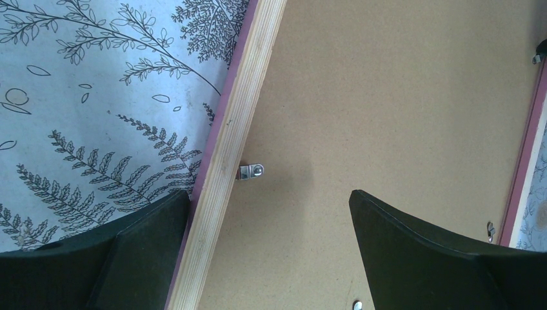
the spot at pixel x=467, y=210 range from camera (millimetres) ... 268
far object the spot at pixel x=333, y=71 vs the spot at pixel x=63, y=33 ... spot at pixel x=333, y=71
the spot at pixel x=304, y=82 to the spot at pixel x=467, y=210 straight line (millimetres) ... 218
